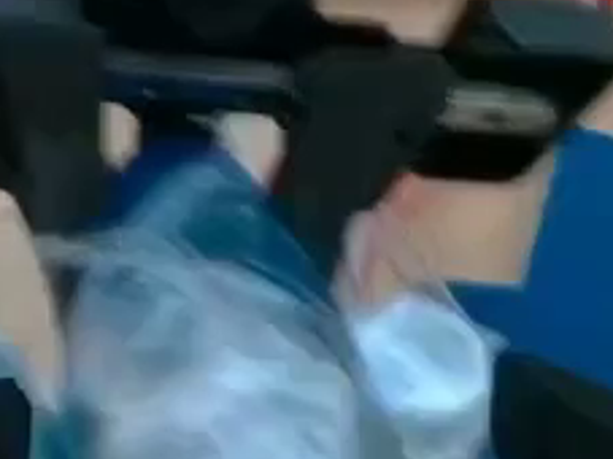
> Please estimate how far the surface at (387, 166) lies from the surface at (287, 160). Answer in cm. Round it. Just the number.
2
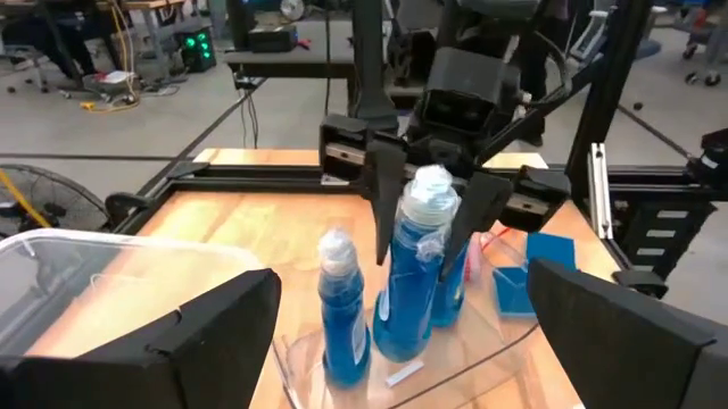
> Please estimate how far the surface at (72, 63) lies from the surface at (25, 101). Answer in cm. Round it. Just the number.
70
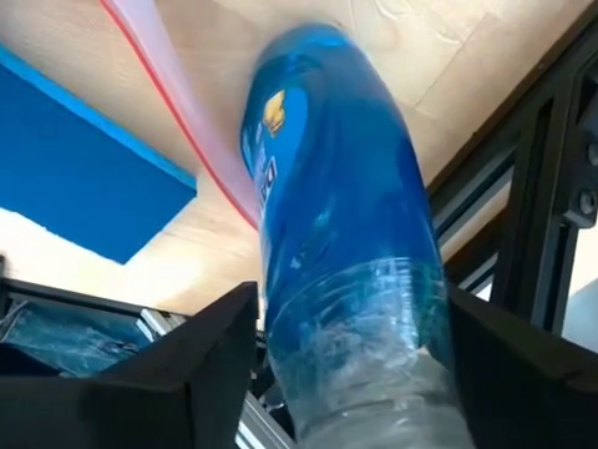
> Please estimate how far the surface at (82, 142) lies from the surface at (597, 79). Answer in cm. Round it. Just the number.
20
